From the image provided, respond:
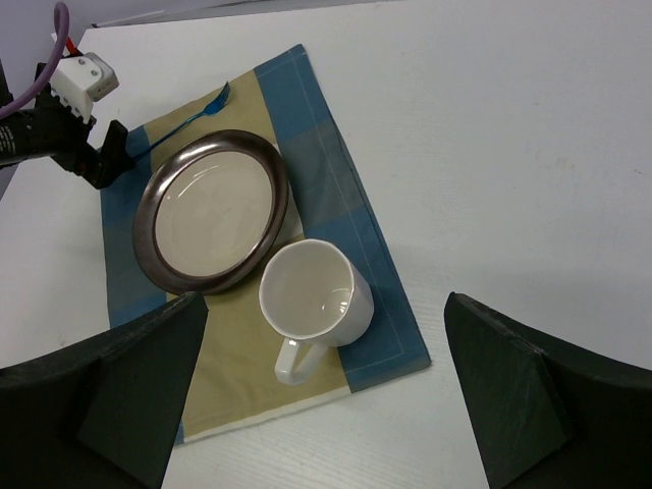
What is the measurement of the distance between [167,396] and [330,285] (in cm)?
29.1

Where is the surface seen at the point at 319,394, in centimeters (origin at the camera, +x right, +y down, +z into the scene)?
(-0.3, 15.1, 39.8)

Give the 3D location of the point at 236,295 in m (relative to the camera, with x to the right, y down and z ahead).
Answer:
(-0.099, 0.062, 0.466)

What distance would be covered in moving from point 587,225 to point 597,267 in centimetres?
4.1

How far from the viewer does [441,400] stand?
1.194 feet

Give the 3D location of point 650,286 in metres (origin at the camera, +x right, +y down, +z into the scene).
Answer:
(0.282, 0.038, 0.340)

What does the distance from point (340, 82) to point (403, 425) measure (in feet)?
1.37

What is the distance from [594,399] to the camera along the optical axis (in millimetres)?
64

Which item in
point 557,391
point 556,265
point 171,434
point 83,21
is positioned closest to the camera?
point 557,391

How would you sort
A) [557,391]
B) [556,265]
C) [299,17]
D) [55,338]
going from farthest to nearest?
[299,17]
[55,338]
[556,265]
[557,391]

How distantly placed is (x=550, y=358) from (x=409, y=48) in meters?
0.52

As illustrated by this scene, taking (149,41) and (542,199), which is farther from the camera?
(149,41)

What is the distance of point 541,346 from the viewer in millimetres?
88

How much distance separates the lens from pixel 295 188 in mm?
492

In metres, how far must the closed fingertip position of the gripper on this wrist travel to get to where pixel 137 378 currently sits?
0.07

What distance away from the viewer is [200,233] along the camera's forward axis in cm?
50.7

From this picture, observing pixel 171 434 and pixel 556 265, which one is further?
pixel 556 265

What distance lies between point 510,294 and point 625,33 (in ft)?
1.03

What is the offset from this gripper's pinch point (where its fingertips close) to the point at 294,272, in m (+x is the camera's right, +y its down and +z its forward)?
(-0.024, 0.005, 0.209)

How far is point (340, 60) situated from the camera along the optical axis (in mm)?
543

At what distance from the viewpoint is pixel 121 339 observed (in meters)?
0.10

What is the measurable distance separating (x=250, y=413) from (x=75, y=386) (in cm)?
37.4

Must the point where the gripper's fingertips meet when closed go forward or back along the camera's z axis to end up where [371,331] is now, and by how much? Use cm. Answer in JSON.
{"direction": "forward", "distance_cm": 25.4}

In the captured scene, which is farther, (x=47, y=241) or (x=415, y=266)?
(x=47, y=241)

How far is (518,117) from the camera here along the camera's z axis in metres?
0.43

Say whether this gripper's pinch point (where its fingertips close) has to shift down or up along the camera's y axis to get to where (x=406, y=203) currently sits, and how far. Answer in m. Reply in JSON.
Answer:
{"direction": "up", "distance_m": 0.064}

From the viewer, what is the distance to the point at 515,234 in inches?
15.40
